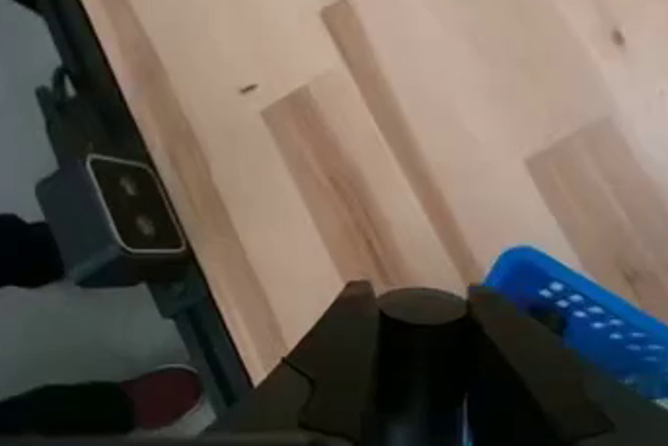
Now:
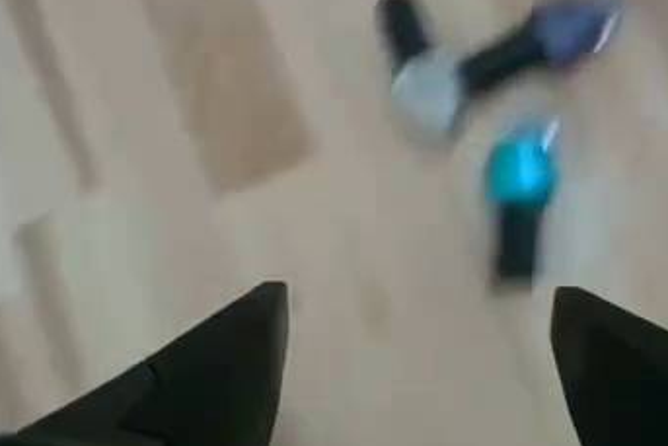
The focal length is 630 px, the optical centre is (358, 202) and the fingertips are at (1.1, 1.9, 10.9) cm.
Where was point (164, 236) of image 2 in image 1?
out of view
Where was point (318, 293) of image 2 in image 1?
[642, 21]
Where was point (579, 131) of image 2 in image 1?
out of view
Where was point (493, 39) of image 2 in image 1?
out of view
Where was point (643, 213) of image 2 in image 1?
out of view
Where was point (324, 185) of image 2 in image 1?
out of view
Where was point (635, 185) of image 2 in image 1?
out of view
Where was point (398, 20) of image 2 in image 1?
out of view
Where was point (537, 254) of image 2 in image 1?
out of view
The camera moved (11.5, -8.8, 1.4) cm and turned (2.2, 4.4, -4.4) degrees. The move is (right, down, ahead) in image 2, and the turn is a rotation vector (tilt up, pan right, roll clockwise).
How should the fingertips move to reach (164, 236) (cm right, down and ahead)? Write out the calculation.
Match in image 1: out of view, so can't triangulate
Depth by eye ≈ 25.7 cm
Right of the camera = (x − centre x) × depth ÷ focal length = (164 − 358) × 25.7 ÷ 630 = -7.9 cm
Down from the camera = (y − centre y) × depth ÷ focal length = (236 − 202) × 25.7 ÷ 630 = 1.4 cm
From the fingertips = (right, down, depth) − fingertips = (-7.9, 1.4, 25.7) − (1.1, 1.9, 10.9) = (-9.0, -0.5, 14.8) cm
Between the fingers? no
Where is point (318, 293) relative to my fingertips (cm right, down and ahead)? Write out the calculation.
Match in image 1: (642, 21)
Lens distortion: small
Without the rotation = (642, 21) rotated by (-2.2, -4.4, 4.4) degrees = (595, 72)
Parallax in x = 595 − 318 = 277 px
Pixels from centre = 595 − 358 = 237 px
Depth = (focal length × move right − pixels from centre × move ahead) ÷ parallax = (630 × 11.5 − 237 × 1.4) ÷ 277 = (7245 − 331.8) ÷ 277 = 6913.2 ÷ 277 = 25.0 cm
Right of the camera = (x − centre x) × depth ÷ focal length = (318 − 358) × 25.0 ÷ 630 = -1.6 cm
Down from the camera = (y − centre y) × depth ÷ focal length = (293 − 202) × 25.0 ÷ 630 = 3.6 cm
From the fingertips = (right, down, depth) − fingertips = (-1.6, 3.6, 25.0) − (1.1, 1.9, 10.9) = (-2.7, 1.7, 14.1) cm
Between the fingers? no
